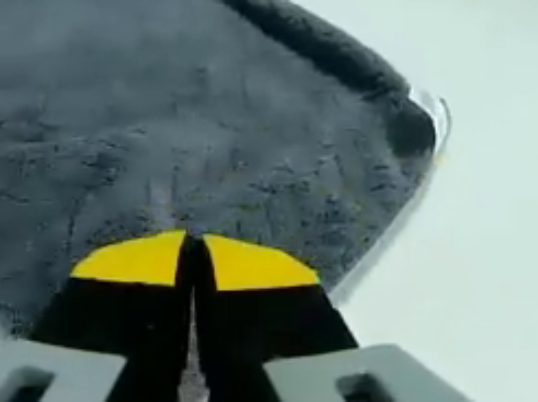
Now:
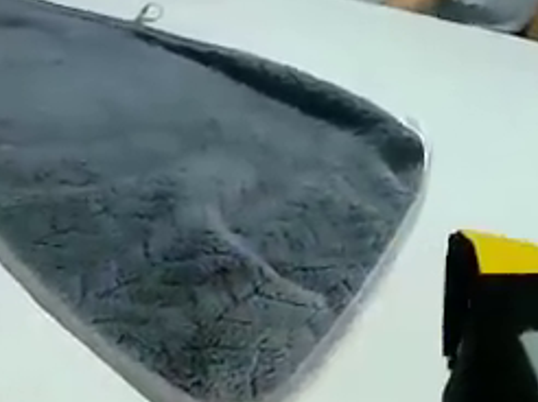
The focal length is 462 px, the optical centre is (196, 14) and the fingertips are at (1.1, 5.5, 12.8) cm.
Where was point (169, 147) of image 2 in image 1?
[141, 101]
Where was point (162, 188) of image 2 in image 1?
[111, 153]
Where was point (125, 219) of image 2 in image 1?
[63, 187]
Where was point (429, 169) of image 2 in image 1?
[438, 160]
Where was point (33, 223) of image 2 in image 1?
out of view
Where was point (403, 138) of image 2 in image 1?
[414, 116]
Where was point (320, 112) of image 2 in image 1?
[328, 67]
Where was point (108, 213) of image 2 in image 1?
[43, 177]
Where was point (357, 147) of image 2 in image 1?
[361, 117]
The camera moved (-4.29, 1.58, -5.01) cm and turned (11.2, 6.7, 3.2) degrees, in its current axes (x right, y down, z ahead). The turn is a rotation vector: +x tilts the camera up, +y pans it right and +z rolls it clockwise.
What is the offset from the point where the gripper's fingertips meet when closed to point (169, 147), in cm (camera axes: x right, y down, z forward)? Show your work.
Same point in image 1: (141, 101)
Lens distortion: small
Corrected for the turn = (141, 101) rotated by (-11.2, -6.7, -3.2) degrees = (88, 207)
Parallax in x = 88 - 169 = -81 px
Pixels from centre = 88 - 196 = -108 px
Depth = (focal length × move right - pixels from centre × move ahead) / parallax = (462 × (-4.29) - (-108) × (-5.01)) / (-81) = (-1981.98 - 541.08) / (-81) = -2523.06 / (-81) = 31.1 cm
Right of the camera ≈ -1.9 cm
Down from the camera ≈ 9.2 cm
From the fingertips = (right, down, depth) - fingertips = (-1.9, 9.2, 31.1) - (1.1, 5.5, 12.8) = (-3.0, 3.7, 18.3) cm
Would the fingertips close on that exact spot? no
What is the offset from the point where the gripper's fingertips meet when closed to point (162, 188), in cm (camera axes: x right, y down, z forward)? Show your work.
Same point in image 1: (111, 153)
Lens distortion: small
Corrected for the turn = (111, 153) rotated by (-11.2, -6.7, -3.2) degrees = (55, 272)
Parallax in x = 55 - 162 = -107 px
Pixels from centre = 55 - 196 = -141 px
Depth = (focal length × move right - pixels from centre × move ahead) / parallax = (462 × (-4.29) - (-141) × (-5.01)) / (-107) = (-1981.98 - 706.41) / (-107) = -2688.39 / (-107) = 25.1 cm
Right of the camera ≈ -1.9 cm
Down from the camera ≈ 10.0 cm
From the fingertips = (right, down, depth) - fingertips = (-1.9, 10.0, 25.1) - (1.1, 5.5, 12.8) = (-3.0, 4.5, 12.3) cm
Would the fingertips close on that exact spot? no
